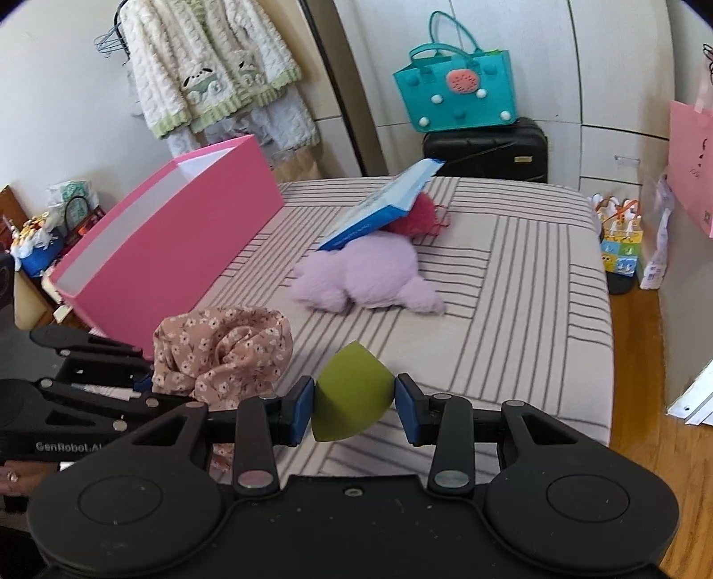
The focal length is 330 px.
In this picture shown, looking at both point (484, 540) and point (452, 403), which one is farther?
point (452, 403)

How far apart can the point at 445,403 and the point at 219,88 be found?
110.4cm

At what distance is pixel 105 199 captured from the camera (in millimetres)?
1120

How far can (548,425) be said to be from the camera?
0.240ft

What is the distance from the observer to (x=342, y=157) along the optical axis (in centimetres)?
130.0

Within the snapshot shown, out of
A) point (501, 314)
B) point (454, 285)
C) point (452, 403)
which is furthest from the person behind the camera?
point (454, 285)

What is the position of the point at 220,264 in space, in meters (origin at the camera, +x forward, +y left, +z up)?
(0.354, 0.149, 0.051)

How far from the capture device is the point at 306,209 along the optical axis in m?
0.403

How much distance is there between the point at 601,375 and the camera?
164 mm

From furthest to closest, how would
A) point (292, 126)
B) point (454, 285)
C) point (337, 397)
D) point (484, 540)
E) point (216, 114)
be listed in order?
point (292, 126) → point (216, 114) → point (454, 285) → point (337, 397) → point (484, 540)

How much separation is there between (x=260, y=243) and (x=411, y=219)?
192mm

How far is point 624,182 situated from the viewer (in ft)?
2.499

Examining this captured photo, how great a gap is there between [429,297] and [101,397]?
0.689ft

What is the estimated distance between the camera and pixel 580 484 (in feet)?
0.150

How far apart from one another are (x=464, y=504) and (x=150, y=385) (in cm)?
17.9

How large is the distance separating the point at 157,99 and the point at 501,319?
40.80 inches

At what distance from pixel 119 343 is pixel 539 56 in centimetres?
109.4

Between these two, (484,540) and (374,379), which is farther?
(374,379)

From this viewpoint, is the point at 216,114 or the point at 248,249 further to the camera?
the point at 216,114

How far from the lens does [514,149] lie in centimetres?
70.0

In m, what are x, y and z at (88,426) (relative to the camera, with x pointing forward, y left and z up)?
(0.103, 0.115, -0.051)

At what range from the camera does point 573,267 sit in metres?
0.225

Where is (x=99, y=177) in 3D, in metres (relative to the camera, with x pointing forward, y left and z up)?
(1.059, 1.113, 0.584)
